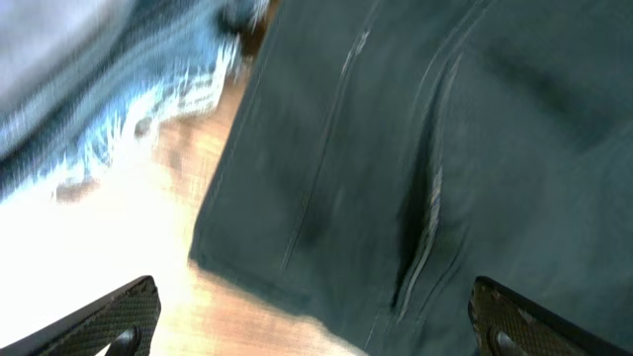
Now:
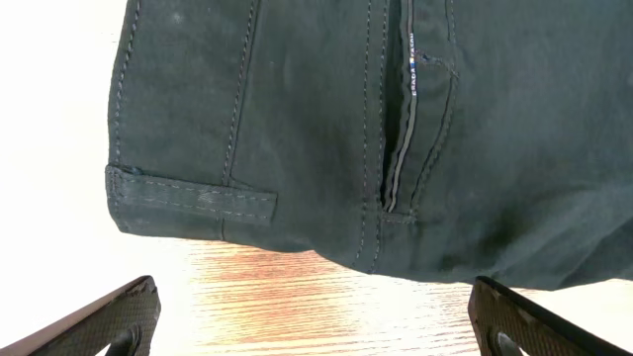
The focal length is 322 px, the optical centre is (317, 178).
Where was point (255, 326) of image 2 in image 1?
out of view
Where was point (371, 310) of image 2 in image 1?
out of view
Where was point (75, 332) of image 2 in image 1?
on the gripper
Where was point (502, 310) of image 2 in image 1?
on the gripper
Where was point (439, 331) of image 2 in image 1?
out of view
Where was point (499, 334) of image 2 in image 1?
on the gripper
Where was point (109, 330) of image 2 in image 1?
on the gripper
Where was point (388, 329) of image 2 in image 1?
out of view
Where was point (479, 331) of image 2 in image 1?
on the gripper
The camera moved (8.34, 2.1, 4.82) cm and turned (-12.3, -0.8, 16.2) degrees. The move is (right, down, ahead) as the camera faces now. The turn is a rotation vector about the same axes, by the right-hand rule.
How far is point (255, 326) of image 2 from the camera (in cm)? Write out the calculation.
Same point in image 1: out of view, so can't triangulate
Depth ≈ 17.4 cm
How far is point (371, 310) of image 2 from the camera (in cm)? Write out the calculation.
Same point in image 1: out of view, so can't triangulate
Depth ≈ 19.5 cm
